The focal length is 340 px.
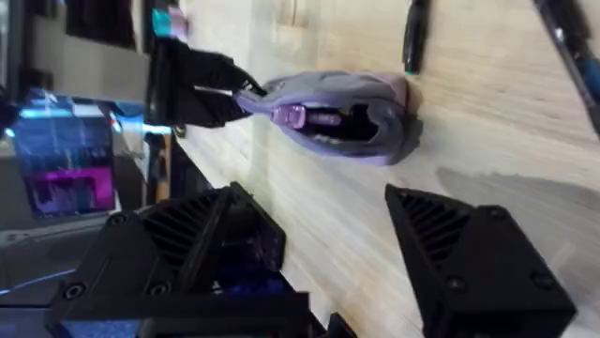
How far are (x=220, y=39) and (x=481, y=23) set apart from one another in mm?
531

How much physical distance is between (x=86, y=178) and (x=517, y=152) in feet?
6.402

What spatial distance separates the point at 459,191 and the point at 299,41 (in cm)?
27.9

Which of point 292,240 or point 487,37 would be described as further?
point 292,240

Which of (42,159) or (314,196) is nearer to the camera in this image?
(314,196)

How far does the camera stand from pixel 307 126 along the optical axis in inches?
11.03

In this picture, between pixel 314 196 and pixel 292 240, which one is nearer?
pixel 314 196

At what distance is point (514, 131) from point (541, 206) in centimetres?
5.1

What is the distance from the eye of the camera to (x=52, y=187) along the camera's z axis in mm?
1672

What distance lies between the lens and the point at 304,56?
43.4cm

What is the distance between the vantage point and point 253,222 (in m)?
0.564

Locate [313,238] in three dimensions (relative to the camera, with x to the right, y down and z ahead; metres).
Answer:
(0.013, 0.099, 0.451)

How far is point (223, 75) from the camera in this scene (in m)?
0.394

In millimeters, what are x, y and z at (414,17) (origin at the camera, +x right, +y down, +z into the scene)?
(90, -120, 279)

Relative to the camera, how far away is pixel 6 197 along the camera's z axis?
2035 mm

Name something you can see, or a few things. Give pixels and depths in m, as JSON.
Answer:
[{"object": "bag", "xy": [342, 118], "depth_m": 0.281}]

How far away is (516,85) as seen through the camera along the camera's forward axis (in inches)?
9.01

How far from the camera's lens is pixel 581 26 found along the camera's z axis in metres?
0.195
